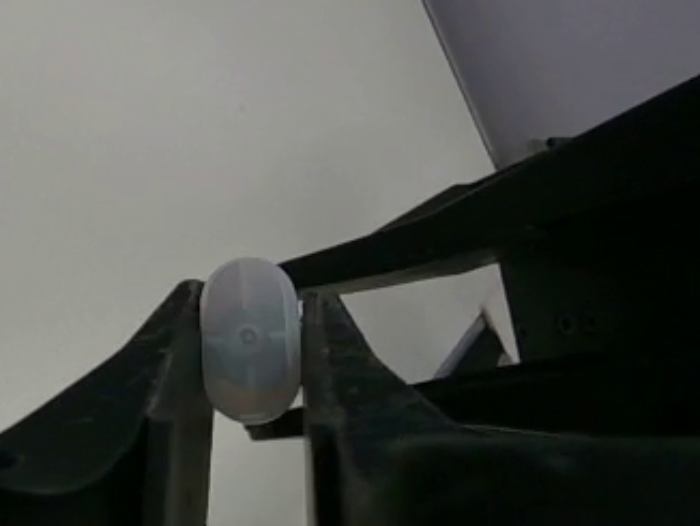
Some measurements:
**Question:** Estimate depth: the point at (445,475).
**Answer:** 3.5 cm

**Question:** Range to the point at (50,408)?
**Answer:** 8.9 cm

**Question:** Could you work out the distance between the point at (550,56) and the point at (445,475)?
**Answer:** 78.9 cm

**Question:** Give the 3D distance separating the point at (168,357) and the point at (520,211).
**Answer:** 8.0 cm

